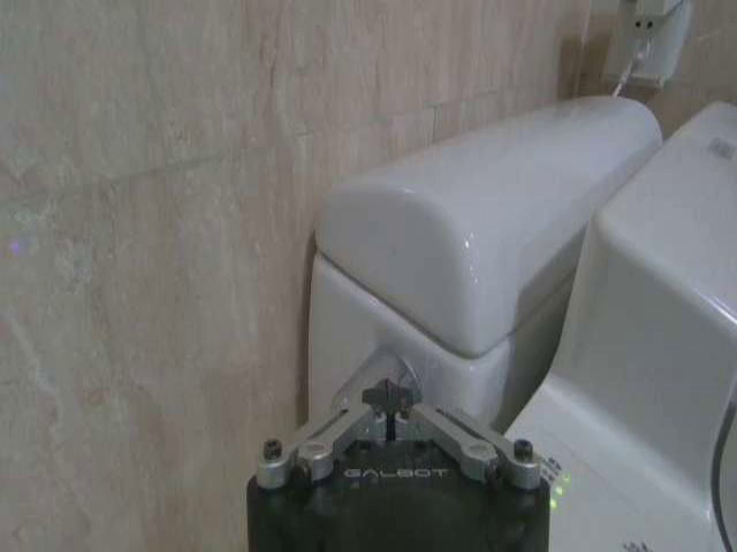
Query: Is pixel 385,171 in excess of 100 millimetres from the lens? Answer yes or no.
Result: Yes
Query: What's the range from the camera to pixel 719,444 (millimeters)? Roughly is fine. Don't use digits.
Result: One hundred fifty-nine millimetres
Query: quick q: pixel 402,73 under 250 millimetres from the cam? Answer yes or no.
Result: No
Query: For this image, determine the depth of pixel 171,430. I need it in millimeters. Roughly is fine. Don't use digits.
Result: Two hundred sixty-eight millimetres
Query: Compute the depth of pixel 182,112 in camera coordinates. I need it in millimeters. Roughly is fine. Don't use digits.
Result: Two hundred thirty-three millimetres
Query: How far away does pixel 144,223 sit from the point where this was shot (millimeters)? Roughly is fine. Don't use digits.
Result: Two hundred thirty-one millimetres
